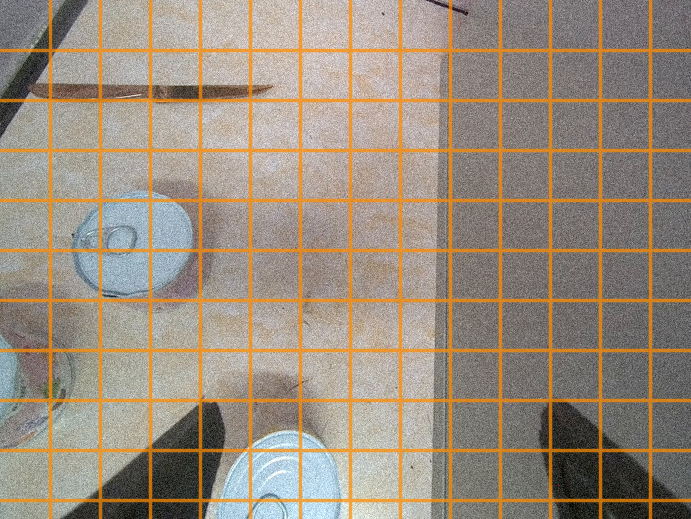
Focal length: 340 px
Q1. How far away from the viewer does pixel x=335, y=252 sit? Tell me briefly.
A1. About 338mm.

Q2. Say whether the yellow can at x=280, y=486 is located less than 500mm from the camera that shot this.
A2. yes

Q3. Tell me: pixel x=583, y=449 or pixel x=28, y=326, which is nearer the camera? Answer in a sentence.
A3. Pretty sure it's pixel x=583, y=449.

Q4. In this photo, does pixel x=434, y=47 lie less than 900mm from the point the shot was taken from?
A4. yes

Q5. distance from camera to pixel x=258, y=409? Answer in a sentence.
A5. It's 290mm away.

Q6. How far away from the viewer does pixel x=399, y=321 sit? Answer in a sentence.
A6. The depth is 327mm.

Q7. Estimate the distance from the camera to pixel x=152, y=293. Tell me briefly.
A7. Somewhere near 250mm.

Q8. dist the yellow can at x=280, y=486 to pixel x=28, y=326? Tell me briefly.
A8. Roughly 224mm in a straight line.

